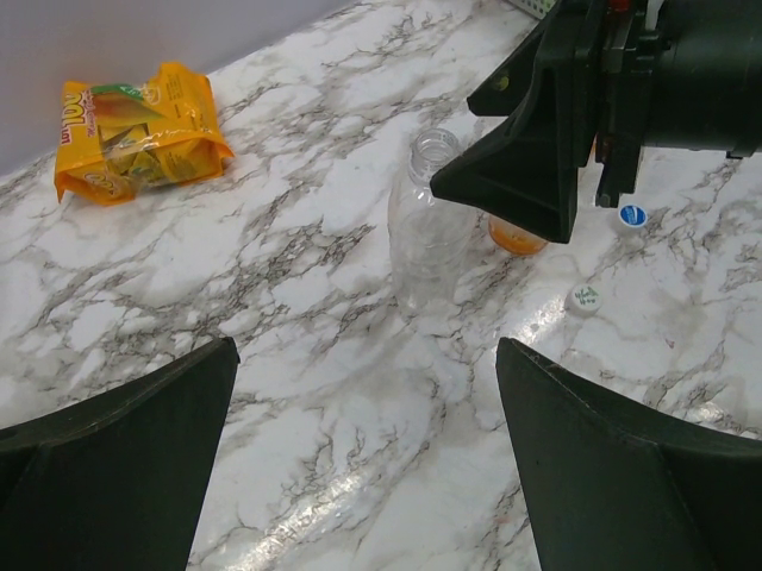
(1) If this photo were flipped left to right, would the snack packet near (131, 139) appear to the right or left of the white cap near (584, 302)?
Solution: right
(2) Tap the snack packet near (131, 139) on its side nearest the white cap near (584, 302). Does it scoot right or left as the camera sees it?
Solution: left
